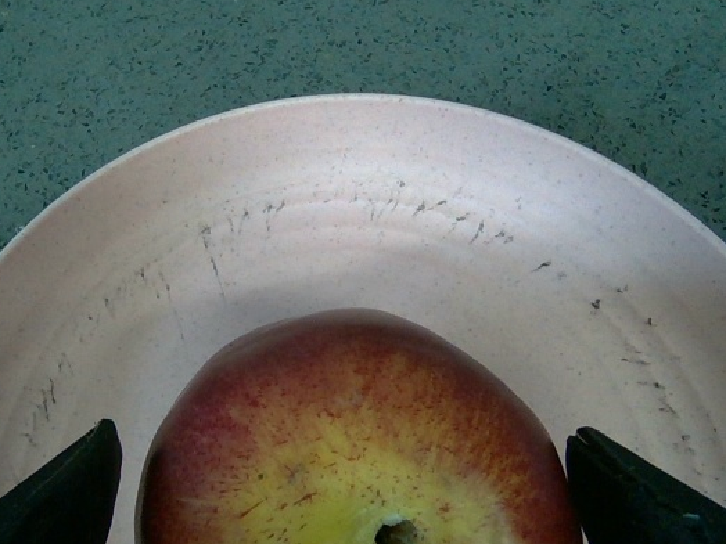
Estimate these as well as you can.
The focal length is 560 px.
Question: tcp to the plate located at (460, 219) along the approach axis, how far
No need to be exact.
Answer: Looks like 9cm.

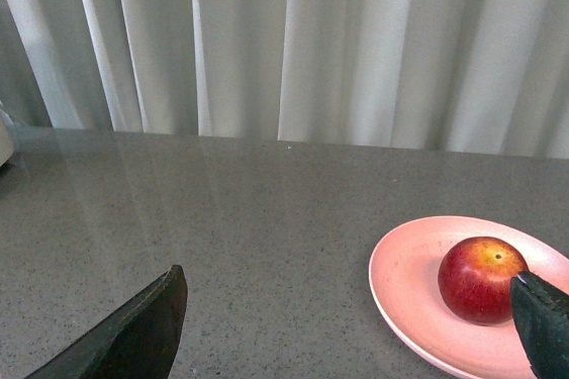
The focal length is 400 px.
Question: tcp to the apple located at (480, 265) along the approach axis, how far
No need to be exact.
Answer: Looks like 20cm.

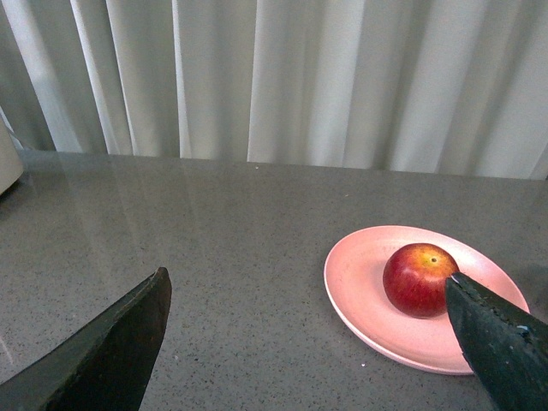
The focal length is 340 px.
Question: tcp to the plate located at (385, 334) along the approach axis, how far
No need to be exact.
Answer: Looks like 17cm.

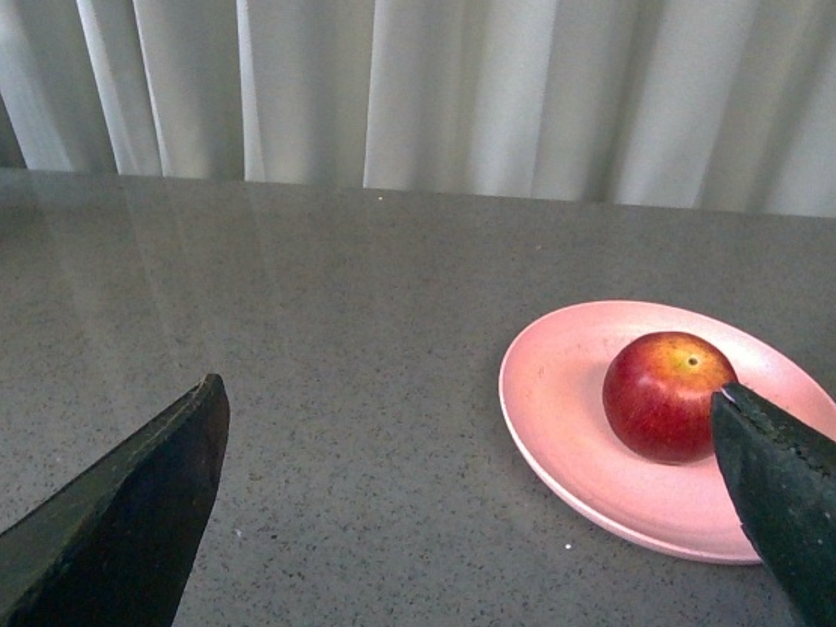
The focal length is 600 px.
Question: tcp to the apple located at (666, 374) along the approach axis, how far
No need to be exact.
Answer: Looks like 20cm.

